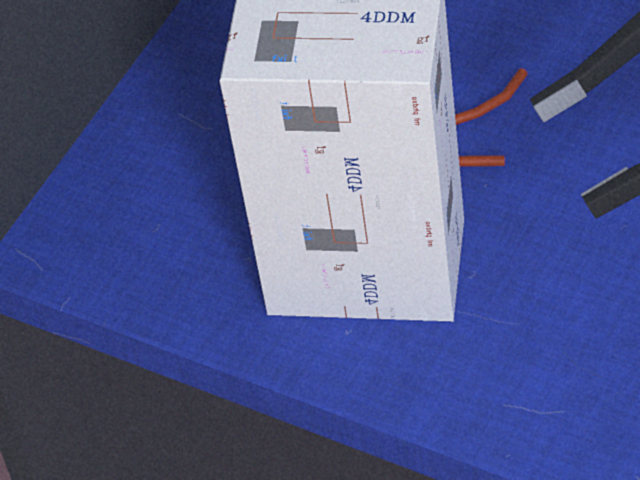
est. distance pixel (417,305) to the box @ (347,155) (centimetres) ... 11.9
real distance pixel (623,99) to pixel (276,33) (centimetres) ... 27.1
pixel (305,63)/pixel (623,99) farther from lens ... pixel (623,99)
